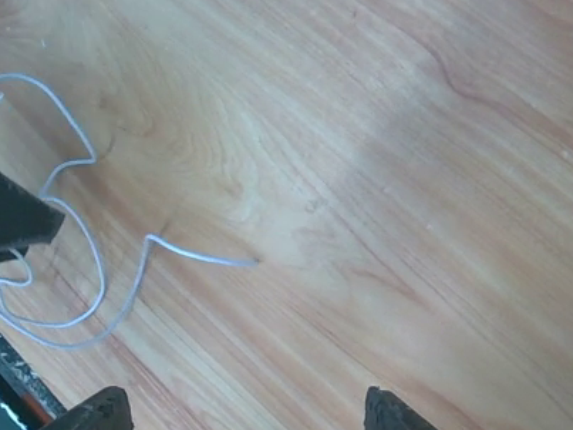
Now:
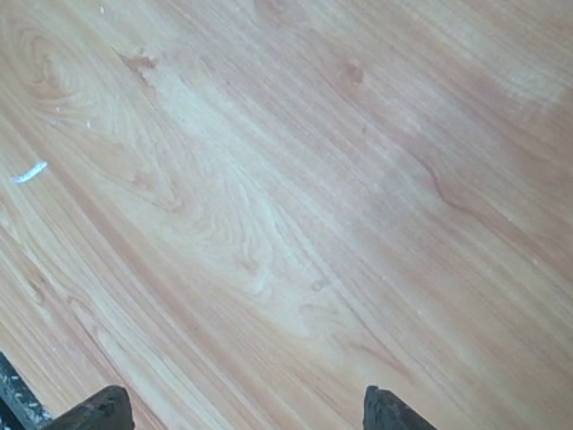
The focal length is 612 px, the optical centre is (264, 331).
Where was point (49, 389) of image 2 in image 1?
[33, 346]
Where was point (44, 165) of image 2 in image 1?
[1, 97]
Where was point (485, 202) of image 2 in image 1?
[503, 88]
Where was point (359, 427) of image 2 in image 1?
[366, 364]
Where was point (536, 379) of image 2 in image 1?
[570, 295]
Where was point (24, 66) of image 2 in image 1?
out of view
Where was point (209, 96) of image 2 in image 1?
out of view
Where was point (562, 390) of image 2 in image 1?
out of view
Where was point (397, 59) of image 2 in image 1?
out of view
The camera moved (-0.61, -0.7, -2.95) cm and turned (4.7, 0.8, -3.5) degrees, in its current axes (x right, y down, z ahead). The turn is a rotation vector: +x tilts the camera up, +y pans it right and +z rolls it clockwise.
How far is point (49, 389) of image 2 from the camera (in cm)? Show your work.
In image 1: (33, 346)
Lens distortion: small
Corrected for the turn = (33, 346) rotated by (-4.7, -0.8, 3.5) degrees = (20, 382)
Disparity in x = 20 - 49 = -29 px
Pixels from centre = 20 - 264 = -244 px
Depth = (focal length · move right - pixels from centre · move ahead) / disparity = (612 · (-0.61) - (-244) · (-2.95)) / (-29) = (-373.32 - 719.8) / (-29) = -1093.12 / (-29) = 37.7 cm
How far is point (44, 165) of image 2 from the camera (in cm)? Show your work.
In image 1: (1, 97)
Lens distortion: small
Corrected for the turn = (1, 97) rotated by (-4.7, -0.8, 3.5) degrees = (11, 136)
Disparity in x = 11 - 44 = -33 px
Pixels from centre = 11 - 264 = -253 px
Depth = (focal length · move right - pixels from centre · move ahead) / disparity = (612 · (-0.61) - (-253) · (-2.95)) / (-33) = (-373.32 - 746.35) / (-33) = -1119.67 / (-33) = 33.9 cm
